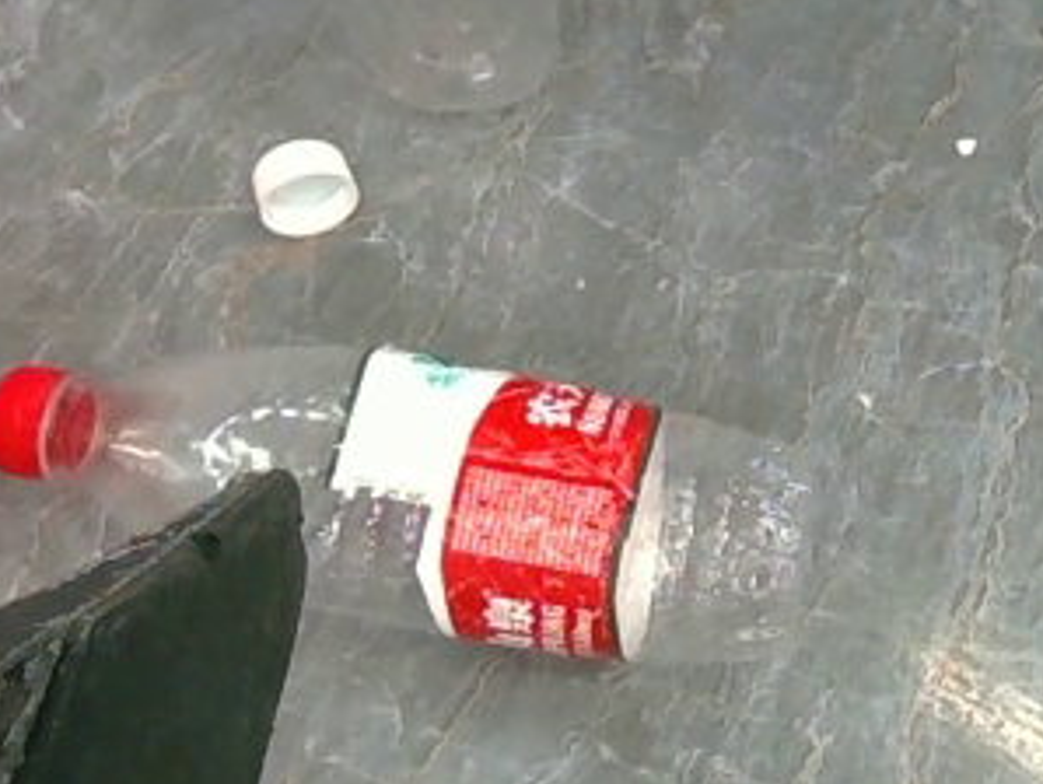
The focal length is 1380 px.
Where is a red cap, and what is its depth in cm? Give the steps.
Location: (40, 421)
Edge pixels: (40, 365), (40, 477)
Apparent size = 477 − 365 = 112 px
Real size ≈ 3.1 cm
Distance = focal length × real size / apparent size = 1380 × 3.1 / 112 = 38.2 cm
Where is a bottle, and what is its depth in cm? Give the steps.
Location: (537, 516)
Edge pixels: (372, 621), (424, 357)
Apparent size = √((424 − 372)² + (621 − 357)²) = 269 px
Real size ≈ 7.1 cm
Distance = focal length × real size / apparent size = 1380 × 7.1 / 269 = 36.4 cm
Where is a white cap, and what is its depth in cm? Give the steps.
Location: (302, 183)
Edge pixels: (255, 204), (352, 171)
Apparent size = √((352 − 255)² + (204 − 171)²) = 102 px
Real size ≈ 3.1 cm
Distance = focal length × real size / apparent size = 1380 × 3.1 / 102 = 41.9 cm
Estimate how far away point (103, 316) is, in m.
0.430
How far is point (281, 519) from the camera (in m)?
0.143
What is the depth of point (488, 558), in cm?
34.8
